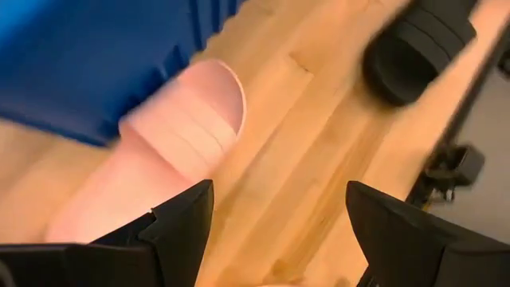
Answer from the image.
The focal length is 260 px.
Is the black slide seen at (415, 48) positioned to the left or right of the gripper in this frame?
Right.
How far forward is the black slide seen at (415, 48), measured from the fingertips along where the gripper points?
Approx. 22.7 cm.
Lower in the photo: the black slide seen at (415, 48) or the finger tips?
The finger tips.
